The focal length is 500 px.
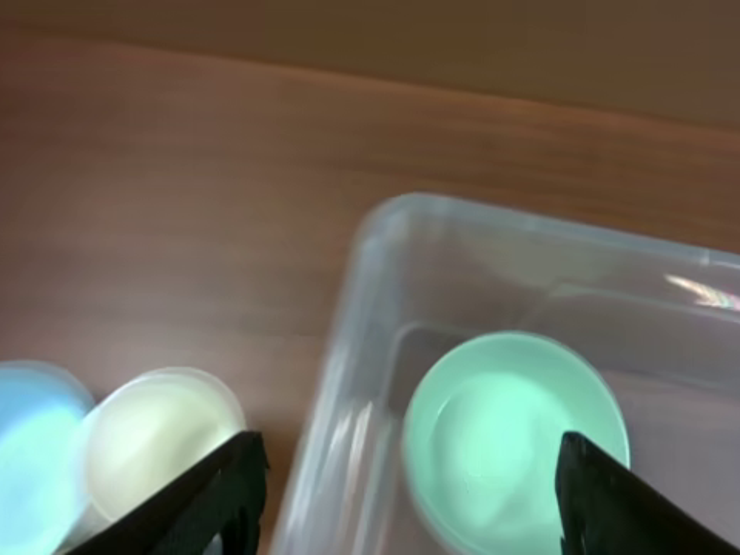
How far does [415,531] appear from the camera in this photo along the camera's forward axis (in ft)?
0.967

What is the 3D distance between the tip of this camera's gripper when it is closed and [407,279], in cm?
19.6

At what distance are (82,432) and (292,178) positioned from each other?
0.232 m

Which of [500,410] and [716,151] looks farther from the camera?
[716,151]

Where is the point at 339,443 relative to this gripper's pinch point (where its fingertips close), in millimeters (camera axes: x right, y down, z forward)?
(-19, 33, 108)

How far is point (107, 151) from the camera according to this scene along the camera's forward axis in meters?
0.427

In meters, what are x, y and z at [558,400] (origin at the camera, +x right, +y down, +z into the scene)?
(0.114, 0.074, 0.292)

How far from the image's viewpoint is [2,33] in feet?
1.609

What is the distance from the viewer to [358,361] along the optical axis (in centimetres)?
20.8

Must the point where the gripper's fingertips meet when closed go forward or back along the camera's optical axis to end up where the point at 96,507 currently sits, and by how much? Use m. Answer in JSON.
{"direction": "forward", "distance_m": 0.145}

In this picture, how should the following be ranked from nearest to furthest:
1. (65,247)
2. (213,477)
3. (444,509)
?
(213,477) < (444,509) < (65,247)

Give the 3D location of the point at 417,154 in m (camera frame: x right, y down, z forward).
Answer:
(0.040, -0.101, 0.412)

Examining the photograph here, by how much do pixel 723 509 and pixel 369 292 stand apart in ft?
0.872

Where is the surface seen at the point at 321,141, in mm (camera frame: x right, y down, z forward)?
(-39, -114, 422)

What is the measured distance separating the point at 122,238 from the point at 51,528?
19.6cm

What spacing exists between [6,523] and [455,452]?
26.7cm

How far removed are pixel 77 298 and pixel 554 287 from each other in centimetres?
32.5

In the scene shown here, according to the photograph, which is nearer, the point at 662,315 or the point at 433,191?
the point at 662,315

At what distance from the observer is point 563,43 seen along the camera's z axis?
37.9 cm

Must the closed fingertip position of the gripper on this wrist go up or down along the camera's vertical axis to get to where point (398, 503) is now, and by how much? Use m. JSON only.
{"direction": "down", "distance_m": 0.103}

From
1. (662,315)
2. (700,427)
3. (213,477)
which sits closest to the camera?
(213,477)

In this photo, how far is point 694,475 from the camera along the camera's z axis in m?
0.295

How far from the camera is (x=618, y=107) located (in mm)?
407

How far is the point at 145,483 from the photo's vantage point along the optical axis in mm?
247

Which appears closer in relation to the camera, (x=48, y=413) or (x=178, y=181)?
(x=48, y=413)

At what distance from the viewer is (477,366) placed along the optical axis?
299 millimetres
